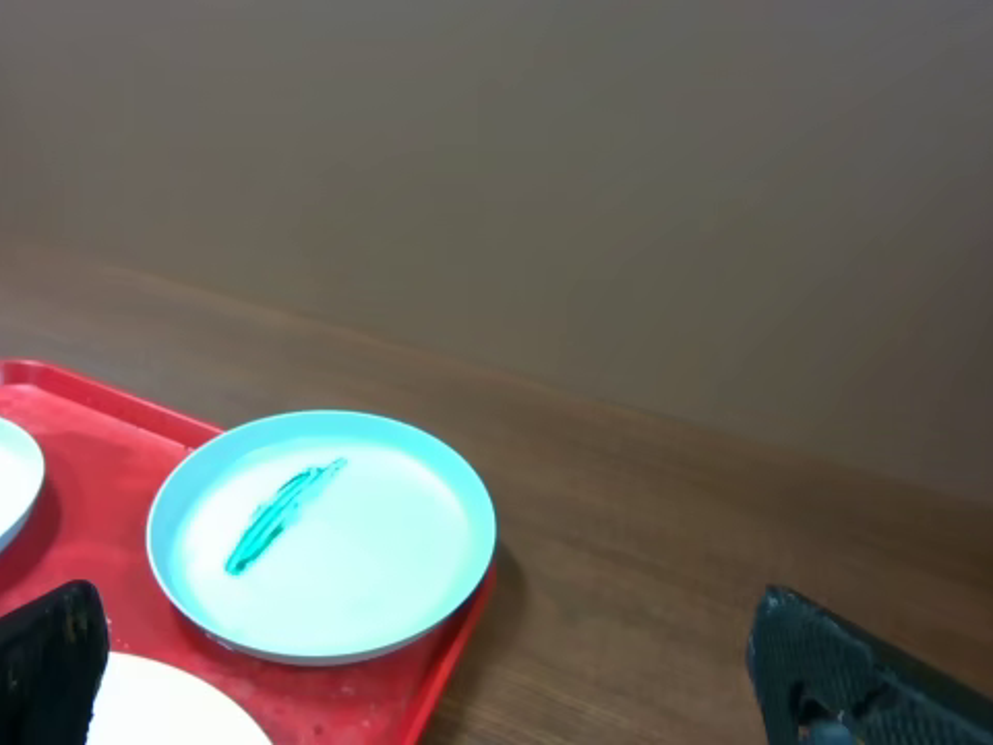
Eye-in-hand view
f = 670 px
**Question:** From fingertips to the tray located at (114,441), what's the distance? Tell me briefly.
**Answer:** 403 mm away.

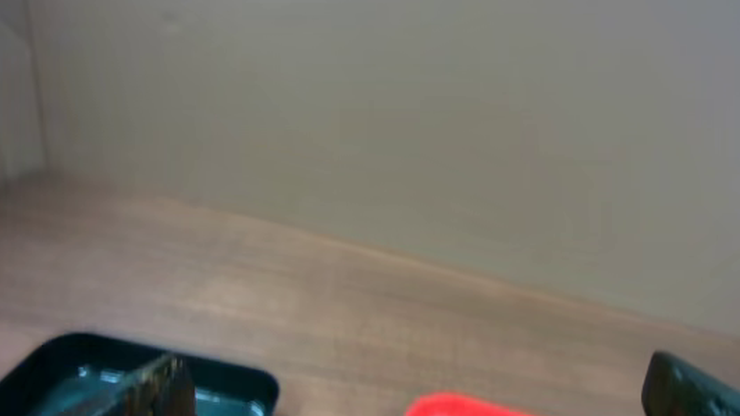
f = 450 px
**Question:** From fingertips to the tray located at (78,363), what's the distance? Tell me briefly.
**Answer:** 395 mm away.

